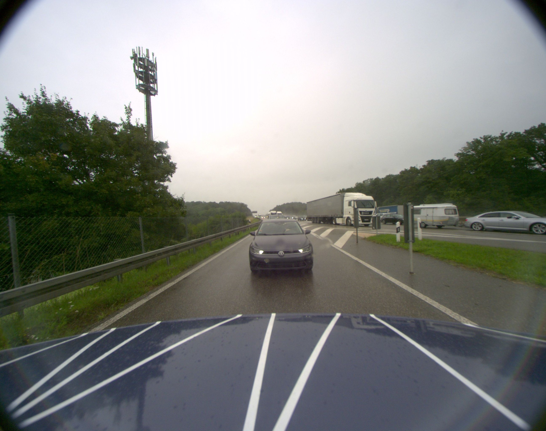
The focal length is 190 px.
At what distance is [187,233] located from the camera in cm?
959

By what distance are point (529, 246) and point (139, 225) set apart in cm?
1481

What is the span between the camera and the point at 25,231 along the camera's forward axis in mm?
6537

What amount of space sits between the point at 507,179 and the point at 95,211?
98.8m

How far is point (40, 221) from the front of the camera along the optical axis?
5561 mm

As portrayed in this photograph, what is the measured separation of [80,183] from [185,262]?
6180mm

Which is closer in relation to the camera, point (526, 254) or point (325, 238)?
point (526, 254)

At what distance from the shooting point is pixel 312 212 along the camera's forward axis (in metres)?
34.1

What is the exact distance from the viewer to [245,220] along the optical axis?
74.8ft

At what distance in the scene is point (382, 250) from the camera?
811 cm

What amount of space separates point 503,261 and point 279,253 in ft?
21.2

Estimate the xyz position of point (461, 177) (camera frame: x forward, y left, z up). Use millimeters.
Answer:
(61038, -59554, 12812)

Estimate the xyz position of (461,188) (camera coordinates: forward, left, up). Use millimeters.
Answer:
(60676, -59308, 9070)

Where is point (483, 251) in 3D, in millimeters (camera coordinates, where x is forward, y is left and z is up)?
(6387, -6994, -1127)

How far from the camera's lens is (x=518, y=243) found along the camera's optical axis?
26.9 feet

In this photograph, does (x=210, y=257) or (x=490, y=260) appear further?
(x=210, y=257)

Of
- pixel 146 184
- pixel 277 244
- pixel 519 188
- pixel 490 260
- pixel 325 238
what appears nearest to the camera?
pixel 277 244

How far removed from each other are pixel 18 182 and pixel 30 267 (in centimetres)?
294

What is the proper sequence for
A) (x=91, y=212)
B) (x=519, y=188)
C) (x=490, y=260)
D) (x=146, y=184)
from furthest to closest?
(x=519, y=188)
(x=146, y=184)
(x=91, y=212)
(x=490, y=260)

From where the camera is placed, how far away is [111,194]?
697cm

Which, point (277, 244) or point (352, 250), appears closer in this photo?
point (277, 244)

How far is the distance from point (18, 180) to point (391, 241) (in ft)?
45.1

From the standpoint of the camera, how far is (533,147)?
60.9 metres
